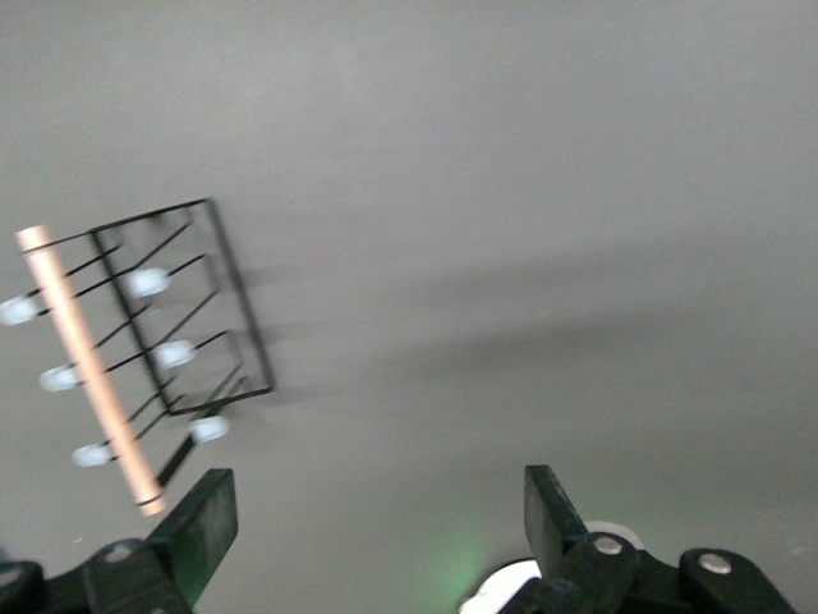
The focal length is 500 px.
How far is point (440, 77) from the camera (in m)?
0.487
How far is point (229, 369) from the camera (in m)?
0.569
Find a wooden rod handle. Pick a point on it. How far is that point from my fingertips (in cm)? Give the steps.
Where the fingertips would meet: pixel (381, 500), depth ≈ 16.4 cm
Wooden rod handle: pixel (44, 262), depth ≈ 35.4 cm
Ahead = object depth − fingertip depth = 35.4 − 16.4 = 19.0 cm
Right of the fingertips ≈ -25.6 cm
Down from the fingertips ≈ -9.8 cm
Distance = √(ahead² + right² + down²) = √(19.0² + (-25.6)² + (-9.8)²) = 33.4 cm
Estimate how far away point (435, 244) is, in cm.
53.3
